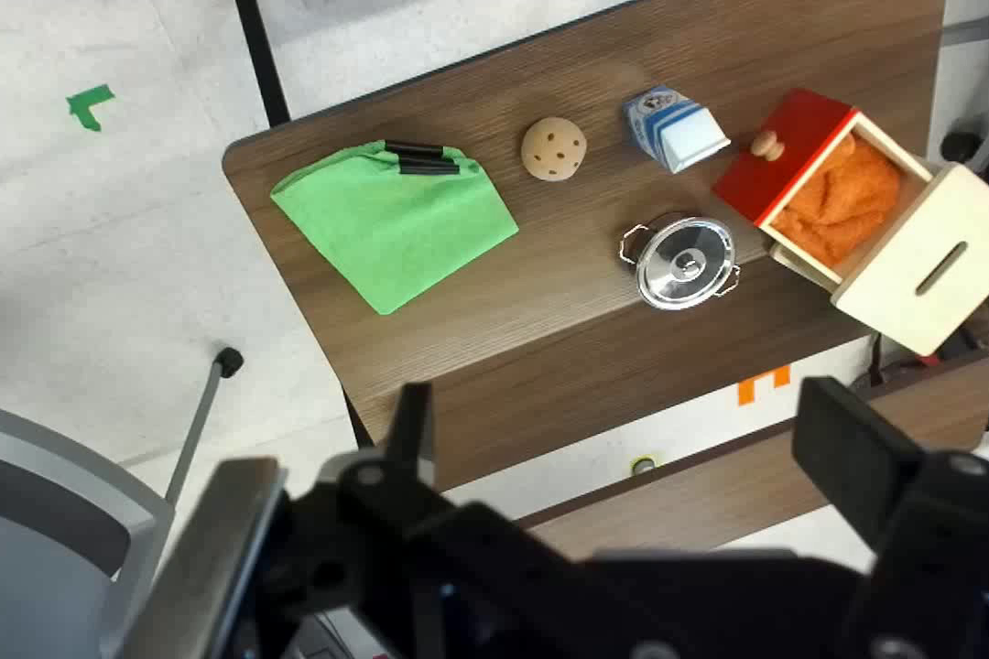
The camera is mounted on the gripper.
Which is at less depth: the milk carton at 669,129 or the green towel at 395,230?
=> The milk carton
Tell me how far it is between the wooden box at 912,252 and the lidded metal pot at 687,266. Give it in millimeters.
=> 186mm
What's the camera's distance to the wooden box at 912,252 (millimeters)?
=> 576mm
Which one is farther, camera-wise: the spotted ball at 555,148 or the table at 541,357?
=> The table
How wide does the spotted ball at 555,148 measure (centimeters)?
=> 5.1cm
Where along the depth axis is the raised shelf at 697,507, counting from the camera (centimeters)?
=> 83.3cm
